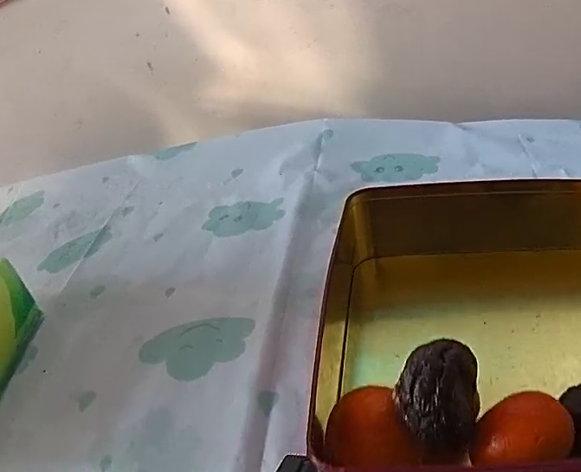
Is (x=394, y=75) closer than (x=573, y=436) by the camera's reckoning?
No

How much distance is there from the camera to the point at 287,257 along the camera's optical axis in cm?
33.7

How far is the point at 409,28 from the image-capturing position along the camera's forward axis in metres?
0.542

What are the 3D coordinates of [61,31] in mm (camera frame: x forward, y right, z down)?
(634, -321, -275)

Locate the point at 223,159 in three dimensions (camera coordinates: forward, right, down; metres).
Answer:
(0.472, -0.061, -0.068)

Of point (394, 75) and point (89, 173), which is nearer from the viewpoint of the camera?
point (89, 173)

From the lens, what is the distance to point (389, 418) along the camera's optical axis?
182 mm

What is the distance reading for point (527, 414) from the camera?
0.536 feet

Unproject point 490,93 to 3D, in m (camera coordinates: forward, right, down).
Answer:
(0.555, 0.213, -0.165)

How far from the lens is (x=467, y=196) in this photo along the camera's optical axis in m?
0.284

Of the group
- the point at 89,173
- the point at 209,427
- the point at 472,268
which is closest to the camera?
the point at 209,427

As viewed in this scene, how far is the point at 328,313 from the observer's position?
8.64 inches

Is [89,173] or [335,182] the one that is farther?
[89,173]

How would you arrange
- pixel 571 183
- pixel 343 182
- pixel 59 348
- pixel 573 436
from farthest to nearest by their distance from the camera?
pixel 343 182 > pixel 59 348 > pixel 571 183 > pixel 573 436

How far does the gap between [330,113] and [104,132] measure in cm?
32.0

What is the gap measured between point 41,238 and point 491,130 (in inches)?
16.09

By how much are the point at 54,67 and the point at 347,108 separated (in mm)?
411

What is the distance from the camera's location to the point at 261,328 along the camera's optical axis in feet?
0.949

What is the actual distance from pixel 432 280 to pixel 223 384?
0.129 meters

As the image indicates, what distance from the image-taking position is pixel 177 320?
12.31 inches

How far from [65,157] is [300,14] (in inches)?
15.89

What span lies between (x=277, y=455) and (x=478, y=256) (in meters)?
0.166

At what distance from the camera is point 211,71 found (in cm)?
62.6
